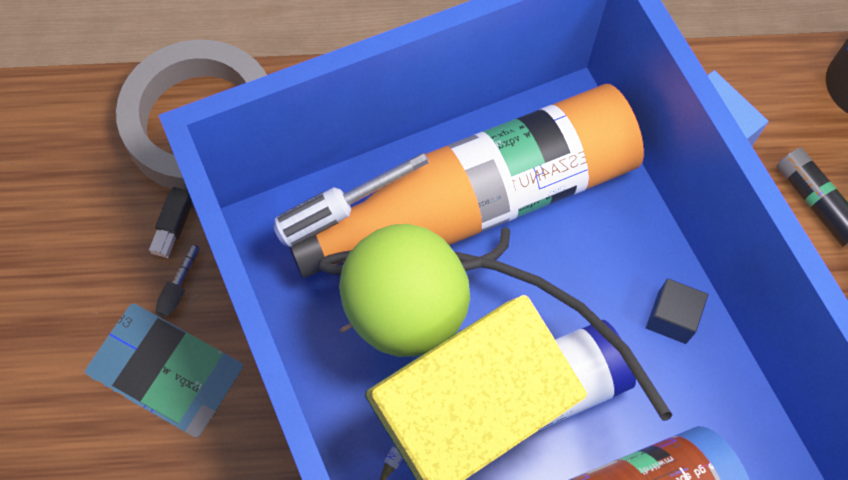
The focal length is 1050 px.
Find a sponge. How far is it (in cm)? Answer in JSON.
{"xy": [476, 393], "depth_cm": 54.2}
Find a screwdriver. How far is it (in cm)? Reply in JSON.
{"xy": [334, 205], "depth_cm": 62.7}
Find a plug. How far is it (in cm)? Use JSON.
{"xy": [171, 221], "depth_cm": 68.7}
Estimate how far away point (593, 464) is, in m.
0.643
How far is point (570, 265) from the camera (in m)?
0.692
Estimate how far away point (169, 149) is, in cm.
72.3
